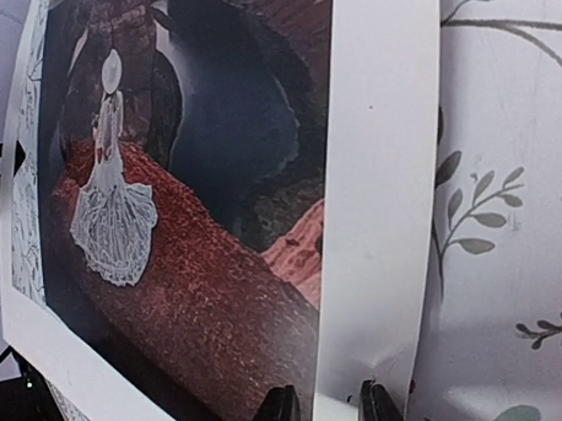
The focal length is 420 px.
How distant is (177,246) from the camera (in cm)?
15.0

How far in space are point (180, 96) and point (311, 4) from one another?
2.47 inches

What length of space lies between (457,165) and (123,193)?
0.484 ft

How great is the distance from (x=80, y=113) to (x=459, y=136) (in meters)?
0.21

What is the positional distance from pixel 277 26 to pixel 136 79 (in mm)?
86

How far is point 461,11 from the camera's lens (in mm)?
76

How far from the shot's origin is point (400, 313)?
0.09m

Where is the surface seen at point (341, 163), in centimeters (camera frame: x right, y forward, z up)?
(1.4, 9.7, 1.1)

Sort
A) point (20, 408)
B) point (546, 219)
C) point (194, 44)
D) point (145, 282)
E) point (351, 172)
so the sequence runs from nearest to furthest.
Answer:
point (546, 219)
point (351, 172)
point (194, 44)
point (145, 282)
point (20, 408)

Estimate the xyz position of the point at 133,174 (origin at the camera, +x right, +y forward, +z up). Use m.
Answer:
(-0.064, 0.173, 0.015)

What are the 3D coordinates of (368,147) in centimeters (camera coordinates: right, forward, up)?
(2.0, 9.3, 1.4)

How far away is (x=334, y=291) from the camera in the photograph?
0.333ft

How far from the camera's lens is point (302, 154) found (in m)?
0.10

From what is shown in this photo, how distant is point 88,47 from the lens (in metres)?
0.21

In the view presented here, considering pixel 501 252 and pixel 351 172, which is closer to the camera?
pixel 501 252

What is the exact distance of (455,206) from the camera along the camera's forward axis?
3.22 inches

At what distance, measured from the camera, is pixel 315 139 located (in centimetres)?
10.2

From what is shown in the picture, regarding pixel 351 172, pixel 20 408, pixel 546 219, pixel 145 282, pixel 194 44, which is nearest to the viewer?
pixel 546 219

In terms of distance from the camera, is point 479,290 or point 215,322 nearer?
point 479,290

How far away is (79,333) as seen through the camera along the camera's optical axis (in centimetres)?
25.4

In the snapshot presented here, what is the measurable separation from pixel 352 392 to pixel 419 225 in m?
0.05

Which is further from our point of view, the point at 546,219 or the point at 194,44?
the point at 194,44

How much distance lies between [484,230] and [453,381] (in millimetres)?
36
